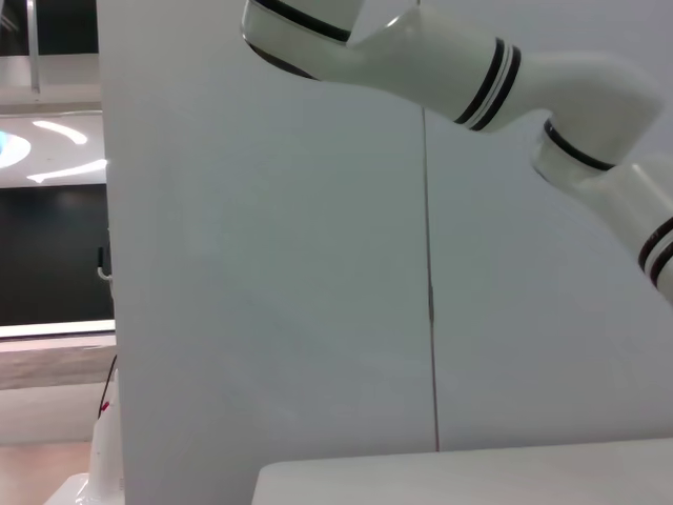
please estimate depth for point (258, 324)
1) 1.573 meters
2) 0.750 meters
2)
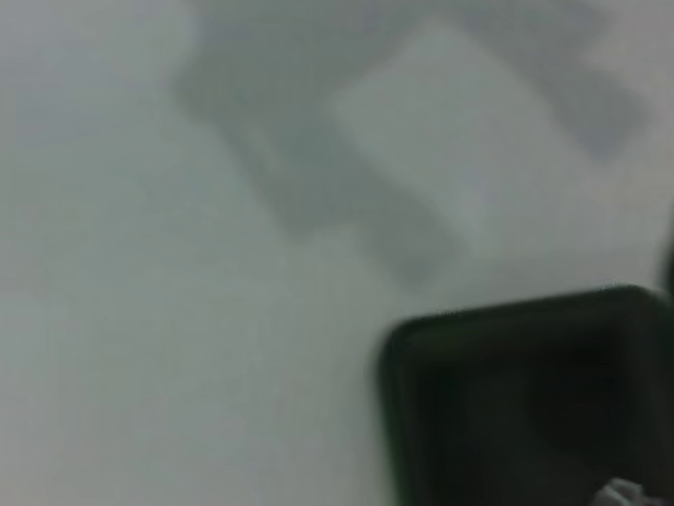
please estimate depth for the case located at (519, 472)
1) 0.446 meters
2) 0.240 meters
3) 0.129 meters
2)
